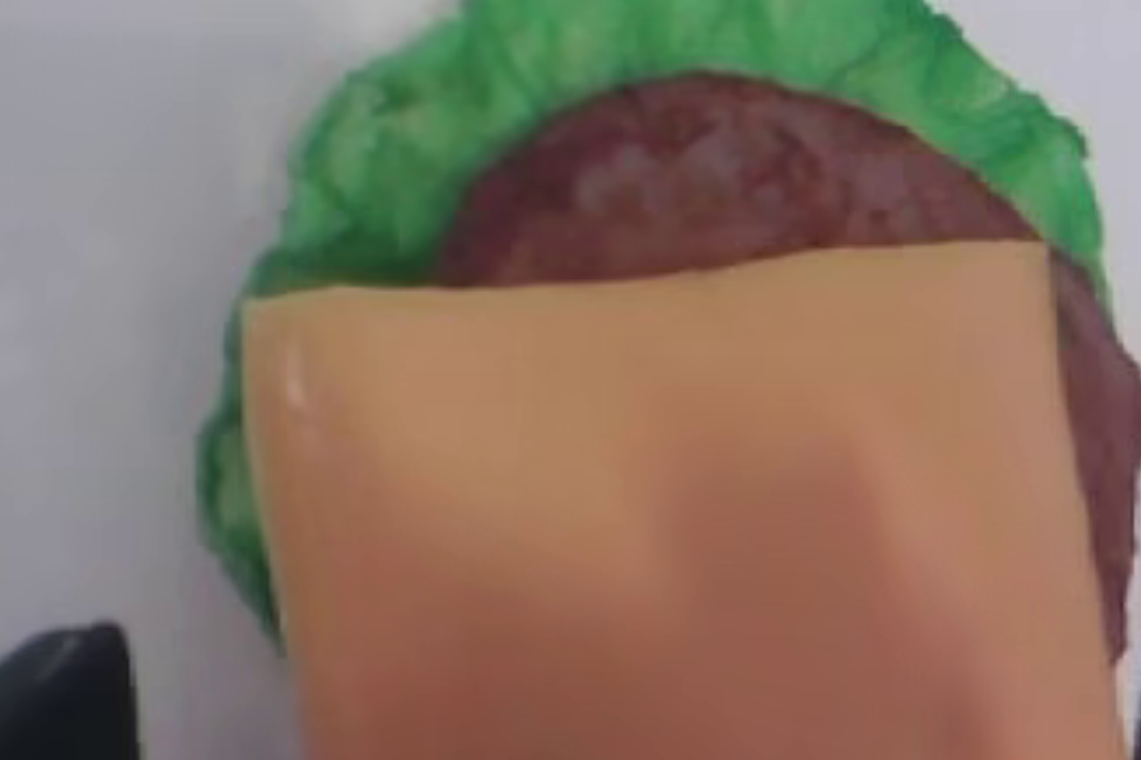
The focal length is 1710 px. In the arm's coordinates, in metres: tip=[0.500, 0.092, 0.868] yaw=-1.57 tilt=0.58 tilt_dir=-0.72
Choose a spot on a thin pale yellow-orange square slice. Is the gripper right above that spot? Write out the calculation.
Thin pale yellow-orange square slice: pixel (694, 698)
Spot straight below the gripper: (549, 660)
Error right in the picture ~ 0.013 m
Error up in the picture ~ -0.004 m
Picture right, in the arm's axes = (cos(yaw), sin(yaw)) = (cos(-1.57), sin(-1.57)) = (0.001, -1.000)
Picture up, in the arm's axes = (-sin(yaw), cos(yaw)) = (1.000, 0.001)
Move = error right * picture right + error up * picture up = 0.013 * (0.001, -1.000) + (-0.004) * (1.000, 0.001) = (-0.004, -0.013) m
New position = tip + move = (0.500, 0.092) + (-0.004, -0.013) = (0.496, 0.079) m
Length of the move = sqrt((-0.004)**2 + (-0.013)**2) = 0.014 m
Lined up (within 0.02 m)? 0.014 < 0.02, so yes
